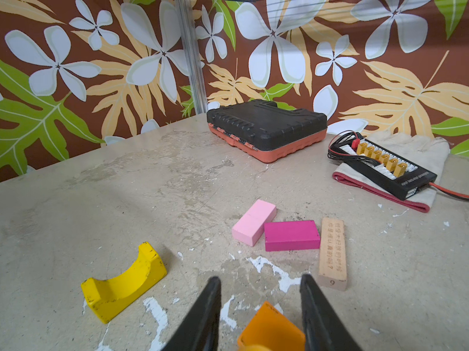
The TCP must translate sideways to align with the orange block at x=272, y=331, by 9mm to the right.
To be in line with the yellow arch at x=123, y=286, the fingertips should slide 124mm to the left.
To line up on the orange block at x=272, y=331, the camera view shows the gripper should go down.
The approach-axis offset between the TCP and the yellow arch at x=123, y=286 is 61mm.
